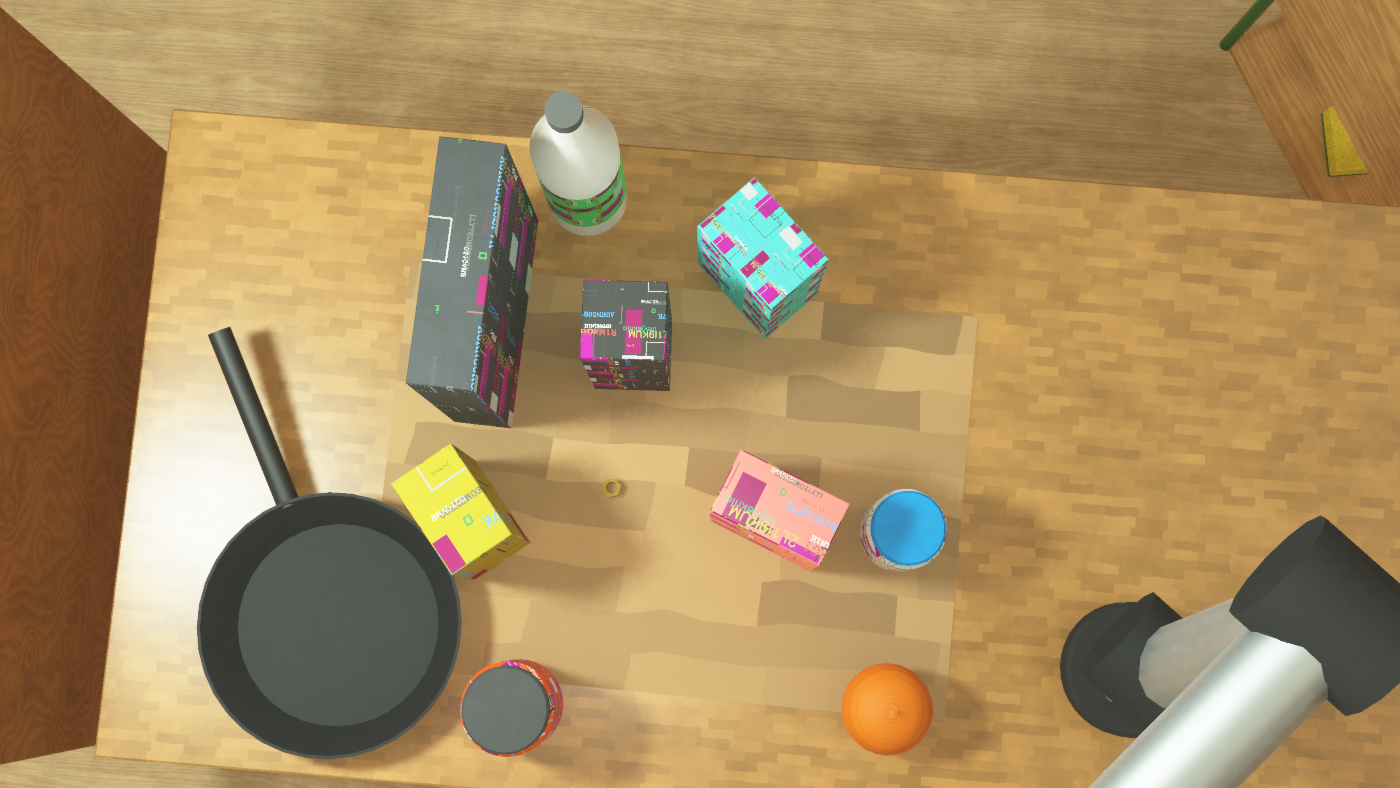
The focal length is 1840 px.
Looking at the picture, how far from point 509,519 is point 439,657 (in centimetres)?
15.3

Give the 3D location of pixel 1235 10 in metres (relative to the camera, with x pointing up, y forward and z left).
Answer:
(0.530, 2.538, -0.740)

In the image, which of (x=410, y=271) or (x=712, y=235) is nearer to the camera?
(x=712, y=235)

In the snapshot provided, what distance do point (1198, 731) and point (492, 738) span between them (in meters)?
0.61

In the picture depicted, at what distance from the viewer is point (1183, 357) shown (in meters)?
1.74

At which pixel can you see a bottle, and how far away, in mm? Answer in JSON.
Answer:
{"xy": [579, 165], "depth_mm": 1539}

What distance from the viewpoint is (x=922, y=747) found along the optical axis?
1.69 m

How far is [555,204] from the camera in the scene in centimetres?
165.3

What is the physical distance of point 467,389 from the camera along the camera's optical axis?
1.45m

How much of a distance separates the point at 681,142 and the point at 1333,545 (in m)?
1.43

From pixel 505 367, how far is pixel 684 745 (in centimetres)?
38.7

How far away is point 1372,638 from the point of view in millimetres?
1217

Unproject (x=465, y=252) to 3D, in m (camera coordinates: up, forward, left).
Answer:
(0.112, 1.459, 0.186)

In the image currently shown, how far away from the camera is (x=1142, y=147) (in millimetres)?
2515

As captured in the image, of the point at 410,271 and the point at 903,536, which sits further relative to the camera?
the point at 410,271

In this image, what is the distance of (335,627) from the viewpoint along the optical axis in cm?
170.2

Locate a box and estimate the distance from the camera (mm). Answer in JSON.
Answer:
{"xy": [460, 513], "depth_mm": 1550}

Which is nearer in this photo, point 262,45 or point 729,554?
point 729,554

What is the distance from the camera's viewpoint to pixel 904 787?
1.69 metres
